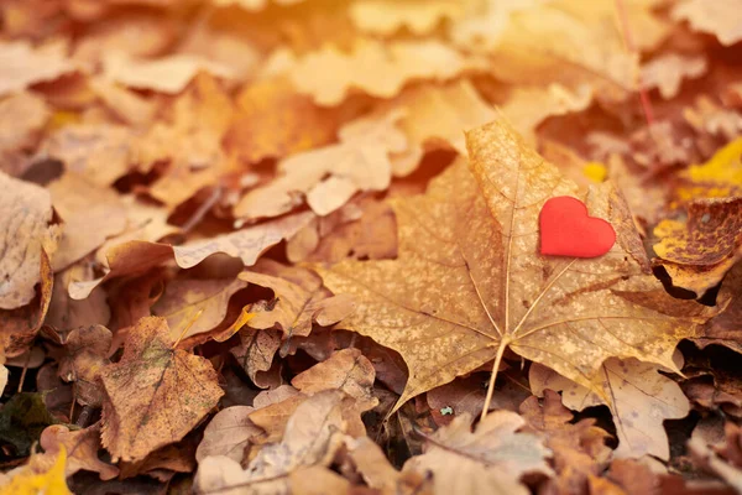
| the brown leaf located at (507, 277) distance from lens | 33.6 centimetres. |
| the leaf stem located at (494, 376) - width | 0.2 centimetres. |
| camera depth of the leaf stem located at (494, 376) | 32.0 centimetres. |
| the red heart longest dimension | 2.8 centimetres. |
